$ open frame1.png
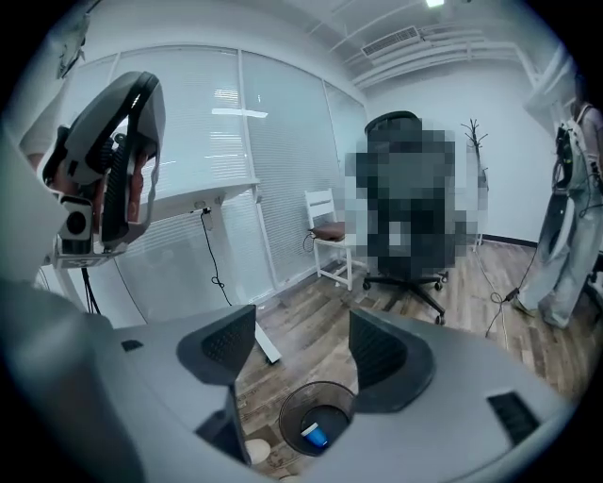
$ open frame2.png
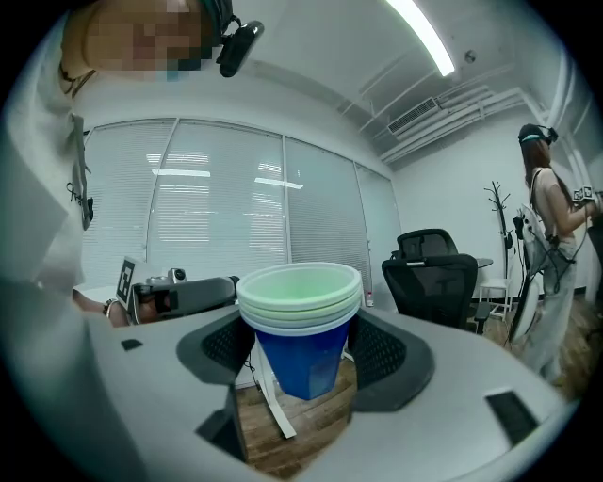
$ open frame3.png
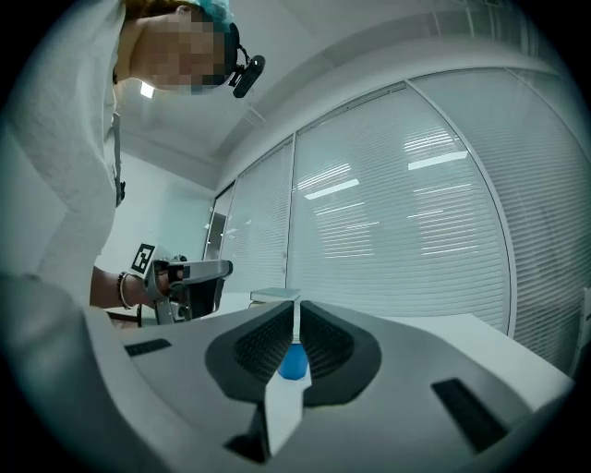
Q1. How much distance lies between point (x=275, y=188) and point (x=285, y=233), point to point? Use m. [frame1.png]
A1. Looks like 0.40 m.

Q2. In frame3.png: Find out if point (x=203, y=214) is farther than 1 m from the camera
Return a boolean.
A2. true

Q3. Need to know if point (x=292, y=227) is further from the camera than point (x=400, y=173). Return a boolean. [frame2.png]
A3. false

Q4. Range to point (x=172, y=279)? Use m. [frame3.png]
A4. The camera is 0.19 m from point (x=172, y=279).

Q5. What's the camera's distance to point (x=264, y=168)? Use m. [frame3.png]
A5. Looks like 1.43 m.

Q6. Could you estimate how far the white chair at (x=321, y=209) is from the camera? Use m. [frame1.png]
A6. Maybe 1.36 m.

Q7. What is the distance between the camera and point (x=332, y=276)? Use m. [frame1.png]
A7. Close to 1.28 m.

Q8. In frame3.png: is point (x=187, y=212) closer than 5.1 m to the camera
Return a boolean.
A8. true

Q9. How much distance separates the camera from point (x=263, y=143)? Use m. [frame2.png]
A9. Looks like 1.25 m.

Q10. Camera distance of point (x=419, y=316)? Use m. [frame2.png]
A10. Roughly 0.60 m.

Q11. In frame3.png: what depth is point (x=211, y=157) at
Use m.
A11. It's roughly 2.55 m from the lens.

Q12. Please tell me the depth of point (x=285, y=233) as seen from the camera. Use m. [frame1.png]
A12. 1.26 m.

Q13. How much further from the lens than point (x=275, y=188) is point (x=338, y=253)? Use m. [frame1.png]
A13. Point (x=338, y=253) sits 0.61 m further back.

